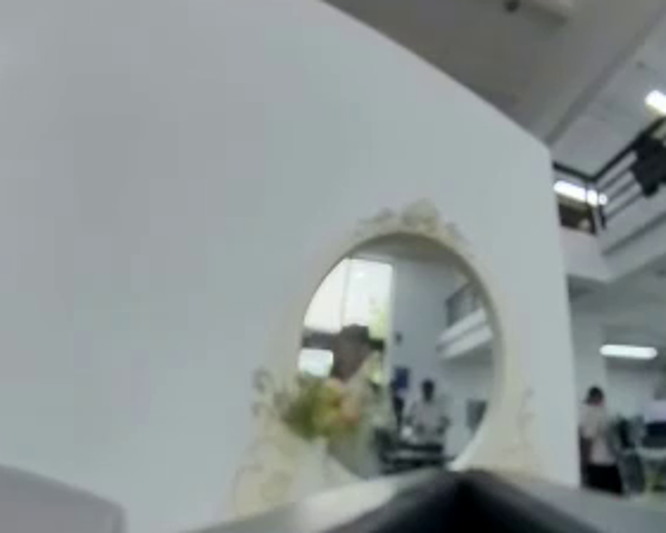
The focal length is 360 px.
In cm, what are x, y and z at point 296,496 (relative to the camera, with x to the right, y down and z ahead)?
(-8.1, 37.3, 54.3)

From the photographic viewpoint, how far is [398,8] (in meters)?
4.310

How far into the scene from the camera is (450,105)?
107.0 centimetres

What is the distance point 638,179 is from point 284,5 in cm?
342.0

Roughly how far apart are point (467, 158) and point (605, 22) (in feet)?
14.363

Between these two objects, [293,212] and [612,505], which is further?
[293,212]

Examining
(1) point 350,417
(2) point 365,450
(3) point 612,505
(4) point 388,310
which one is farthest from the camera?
(4) point 388,310

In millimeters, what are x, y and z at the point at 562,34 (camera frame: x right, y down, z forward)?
(2925, -3400, 3848)

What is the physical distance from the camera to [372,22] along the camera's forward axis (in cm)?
458.6

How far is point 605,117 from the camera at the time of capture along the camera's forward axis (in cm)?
437.0

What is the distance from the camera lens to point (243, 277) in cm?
79.0

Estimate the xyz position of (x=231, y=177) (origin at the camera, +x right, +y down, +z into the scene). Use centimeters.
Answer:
(-24.6, -21.2, 88.7)

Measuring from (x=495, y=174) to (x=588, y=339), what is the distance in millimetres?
4049

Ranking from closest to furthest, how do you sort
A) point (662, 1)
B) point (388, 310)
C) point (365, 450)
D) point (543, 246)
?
point (365, 450), point (388, 310), point (543, 246), point (662, 1)

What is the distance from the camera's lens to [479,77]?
16.076 feet

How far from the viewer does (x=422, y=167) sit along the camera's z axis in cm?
94.4

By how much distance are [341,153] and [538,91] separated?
5122 millimetres

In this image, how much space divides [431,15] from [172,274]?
201.98 inches

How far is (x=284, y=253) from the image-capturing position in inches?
32.06

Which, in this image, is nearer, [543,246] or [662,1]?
[543,246]

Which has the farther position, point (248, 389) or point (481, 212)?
point (481, 212)

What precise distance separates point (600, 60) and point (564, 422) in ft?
15.070

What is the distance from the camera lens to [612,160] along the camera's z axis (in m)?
2.868
